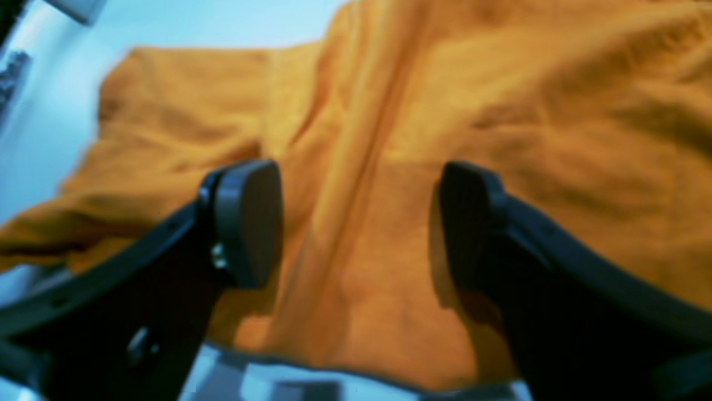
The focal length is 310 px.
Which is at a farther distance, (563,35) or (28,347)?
(563,35)

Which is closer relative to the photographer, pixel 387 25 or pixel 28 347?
pixel 28 347

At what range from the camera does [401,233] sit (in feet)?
0.443

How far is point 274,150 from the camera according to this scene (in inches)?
6.37

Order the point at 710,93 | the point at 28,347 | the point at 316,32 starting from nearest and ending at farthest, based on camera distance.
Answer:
the point at 28,347, the point at 710,93, the point at 316,32

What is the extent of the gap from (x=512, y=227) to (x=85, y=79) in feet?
1.550

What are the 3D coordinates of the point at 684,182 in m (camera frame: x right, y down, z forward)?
(0.114, -0.006, 0.104)

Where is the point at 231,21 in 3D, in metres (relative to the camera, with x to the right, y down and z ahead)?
(-0.104, -0.148, 0.251)

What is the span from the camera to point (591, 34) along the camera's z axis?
12.5cm

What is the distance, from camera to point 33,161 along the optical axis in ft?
1.156

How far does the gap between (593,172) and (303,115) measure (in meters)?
0.132

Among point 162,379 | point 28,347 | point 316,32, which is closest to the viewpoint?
point 28,347

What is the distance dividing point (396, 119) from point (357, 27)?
5.9cm

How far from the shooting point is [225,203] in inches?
3.04

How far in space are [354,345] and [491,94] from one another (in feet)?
0.399

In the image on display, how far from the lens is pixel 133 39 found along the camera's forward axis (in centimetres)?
32.4

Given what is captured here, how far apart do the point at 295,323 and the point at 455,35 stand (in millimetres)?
158

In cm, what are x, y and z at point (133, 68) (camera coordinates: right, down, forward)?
(-16.7, -9.9, 22.6)

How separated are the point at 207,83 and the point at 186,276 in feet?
0.580

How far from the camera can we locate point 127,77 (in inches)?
8.81

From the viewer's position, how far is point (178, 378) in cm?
7.1

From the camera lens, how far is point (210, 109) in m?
0.198

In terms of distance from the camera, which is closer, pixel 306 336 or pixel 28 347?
pixel 28 347
